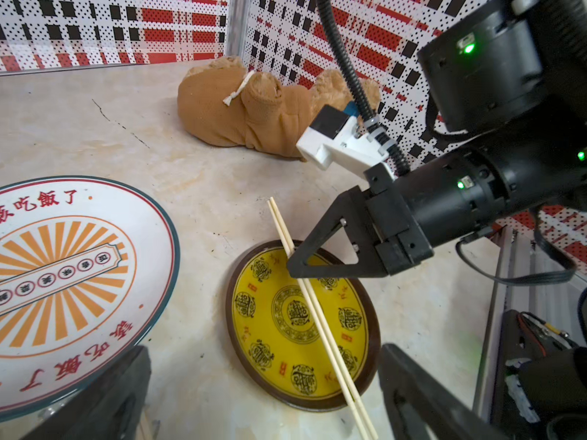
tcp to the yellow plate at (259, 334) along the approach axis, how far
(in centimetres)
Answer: 9.2 cm
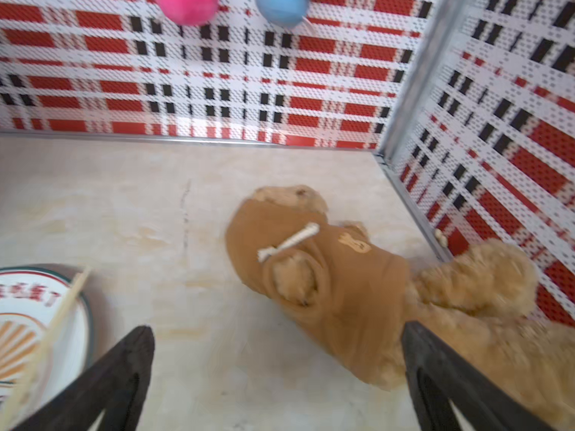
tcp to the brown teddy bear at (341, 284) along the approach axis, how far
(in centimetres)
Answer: 8.8 cm
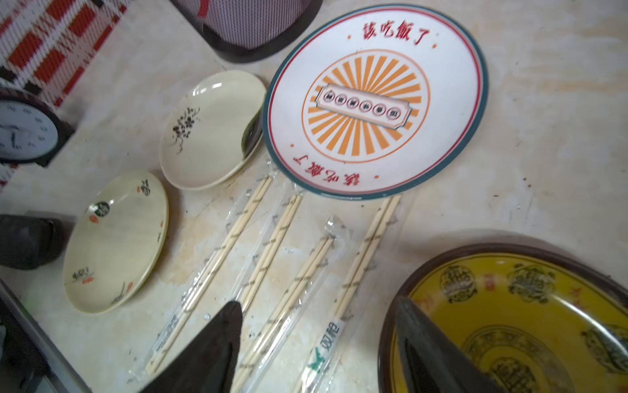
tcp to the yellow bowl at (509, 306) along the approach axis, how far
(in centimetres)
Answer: 3.5 cm
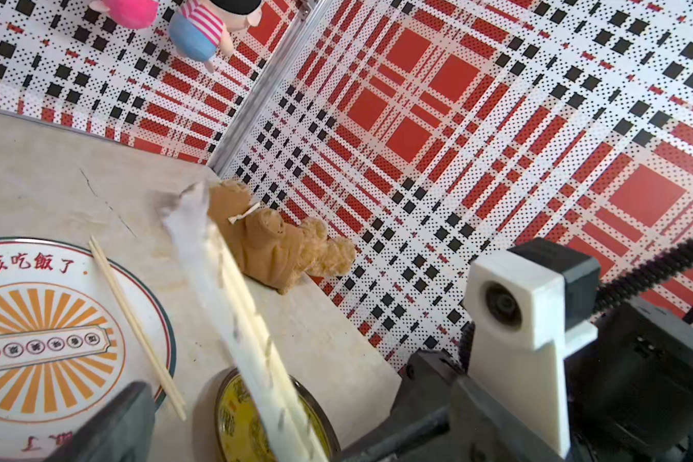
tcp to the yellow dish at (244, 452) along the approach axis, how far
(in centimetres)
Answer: 12.3 cm
